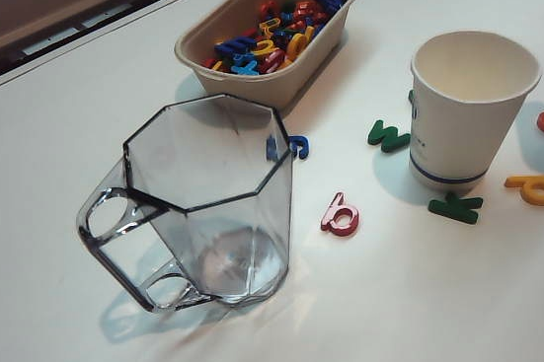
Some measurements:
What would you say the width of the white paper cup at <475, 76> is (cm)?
6.4 centimeters.
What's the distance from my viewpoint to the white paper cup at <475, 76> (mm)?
299 millimeters.
